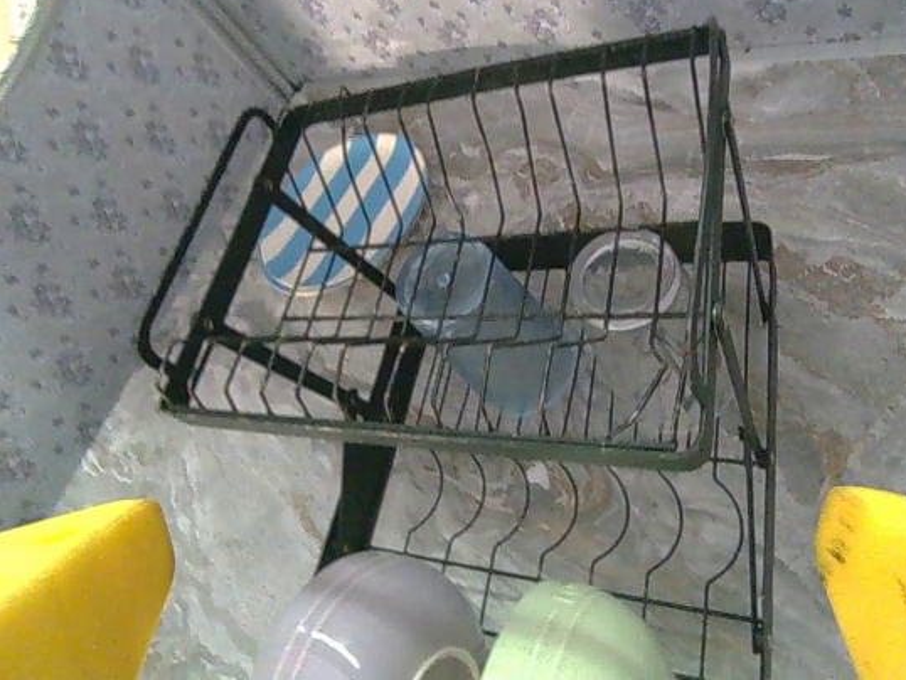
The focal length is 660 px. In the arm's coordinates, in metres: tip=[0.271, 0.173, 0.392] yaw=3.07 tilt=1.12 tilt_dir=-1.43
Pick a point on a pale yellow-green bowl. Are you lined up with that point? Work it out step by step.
Pale yellow-green bowl: pixel (568, 630)
Spot straight below the gripper: below the picture
Gap right in the picture ~ -0.068 m
Gap up in the picture ~ 0.019 m
Picture right, in the arm's axes = (cos(yaw), sin(yaw)) = (cos(3.07), sin(3.07)) = (-0.997, 0.072)
Picture up, in the arm's axes = (-sin(yaw), cos(yaw)) = (-0.072, -0.997)
Move = gap right * picture right + gap up * picture up = -0.068 * (-0.997, 0.072) + 0.019 * (-0.072, -0.997) = (0.066, -0.024) m
New position = tip + move = (0.271, 0.173) + (0.066, -0.024) = (0.337, 0.149) m
Length of the move = sqrt(0.066**2 + (-0.024)**2) = 0.070 m
Lined up (within 0.02 m)? 0.070 >= 0.02, so no
